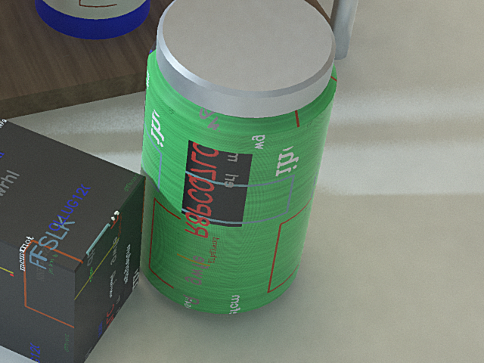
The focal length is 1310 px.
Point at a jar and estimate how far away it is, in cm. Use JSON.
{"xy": [233, 148], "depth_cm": 54.5}
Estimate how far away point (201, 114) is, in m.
0.541
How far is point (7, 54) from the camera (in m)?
0.725
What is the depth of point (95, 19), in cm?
73.0
